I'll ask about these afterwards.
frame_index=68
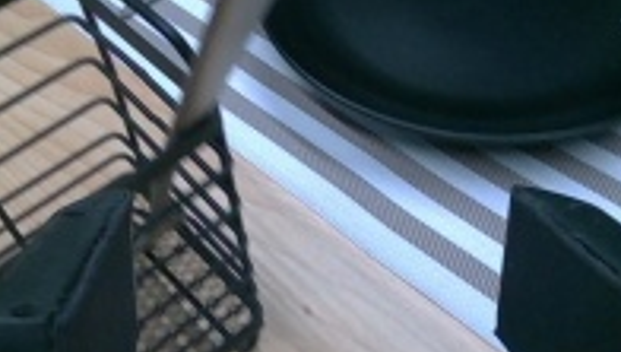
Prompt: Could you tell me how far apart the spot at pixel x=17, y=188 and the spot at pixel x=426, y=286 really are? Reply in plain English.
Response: Estimated: 17.9 cm.

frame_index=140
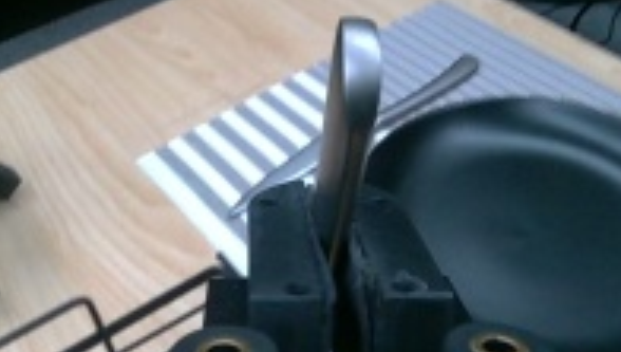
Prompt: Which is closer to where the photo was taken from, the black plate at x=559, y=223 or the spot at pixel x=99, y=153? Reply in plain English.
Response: The black plate at x=559, y=223, I think.

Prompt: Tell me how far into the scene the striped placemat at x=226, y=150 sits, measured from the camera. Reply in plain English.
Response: 47.6 cm, roughly.

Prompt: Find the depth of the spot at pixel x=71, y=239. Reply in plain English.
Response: Maybe 42.4 cm.

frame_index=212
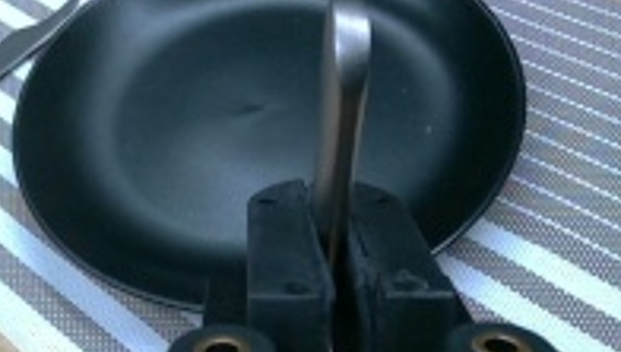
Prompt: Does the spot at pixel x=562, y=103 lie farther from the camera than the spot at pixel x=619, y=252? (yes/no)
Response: yes

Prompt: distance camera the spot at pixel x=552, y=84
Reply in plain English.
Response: It's about 31.4 cm away.

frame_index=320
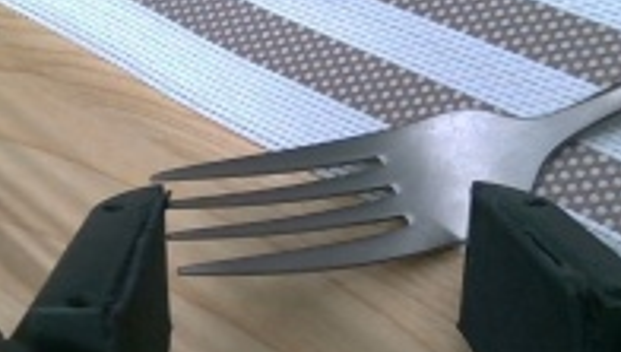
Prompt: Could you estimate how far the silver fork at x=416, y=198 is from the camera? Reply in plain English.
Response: Roughly 11.9 cm.

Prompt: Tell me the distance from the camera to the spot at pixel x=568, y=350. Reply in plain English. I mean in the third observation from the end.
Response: It's about 35.0 cm away.

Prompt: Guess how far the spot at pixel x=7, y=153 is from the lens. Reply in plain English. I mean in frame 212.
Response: I'd estimate 30.8 cm.

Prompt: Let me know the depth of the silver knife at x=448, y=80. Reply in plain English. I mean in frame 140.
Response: It's about 51.0 cm away.

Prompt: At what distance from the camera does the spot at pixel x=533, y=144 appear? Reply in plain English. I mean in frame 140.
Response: The camera is 45.0 cm from the spot at pixel x=533, y=144.

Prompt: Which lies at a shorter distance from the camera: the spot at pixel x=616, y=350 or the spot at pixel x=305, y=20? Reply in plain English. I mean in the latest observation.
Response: I'd say the spot at pixel x=616, y=350.

